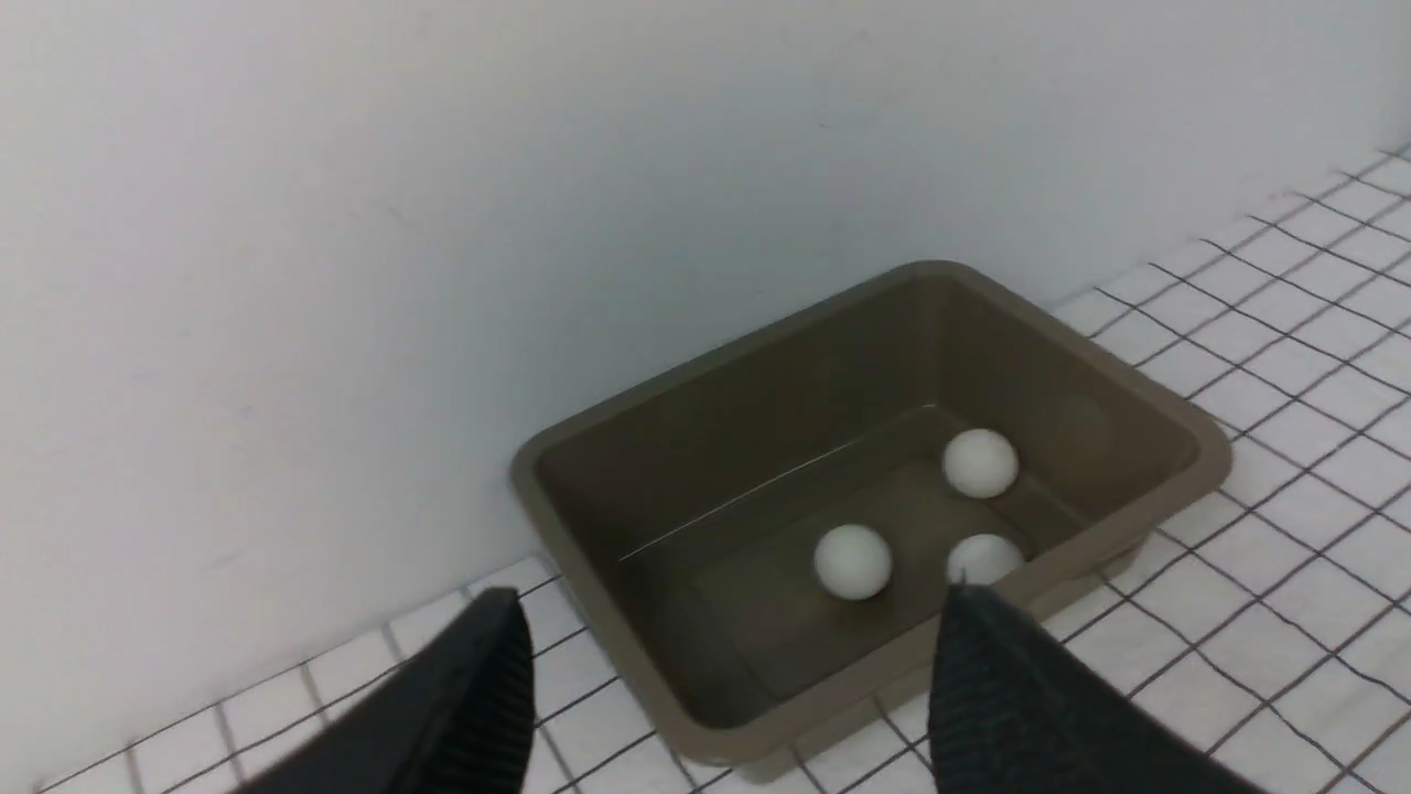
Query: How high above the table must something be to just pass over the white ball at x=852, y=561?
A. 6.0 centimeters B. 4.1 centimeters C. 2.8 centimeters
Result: B
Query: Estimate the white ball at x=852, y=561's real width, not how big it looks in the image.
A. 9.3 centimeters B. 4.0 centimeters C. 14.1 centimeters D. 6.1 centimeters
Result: B
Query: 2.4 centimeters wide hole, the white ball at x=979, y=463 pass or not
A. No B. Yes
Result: A
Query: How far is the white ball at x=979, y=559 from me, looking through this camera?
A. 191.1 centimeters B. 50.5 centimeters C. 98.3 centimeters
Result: B
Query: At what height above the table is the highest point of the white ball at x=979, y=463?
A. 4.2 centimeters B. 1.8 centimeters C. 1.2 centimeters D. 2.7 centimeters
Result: A
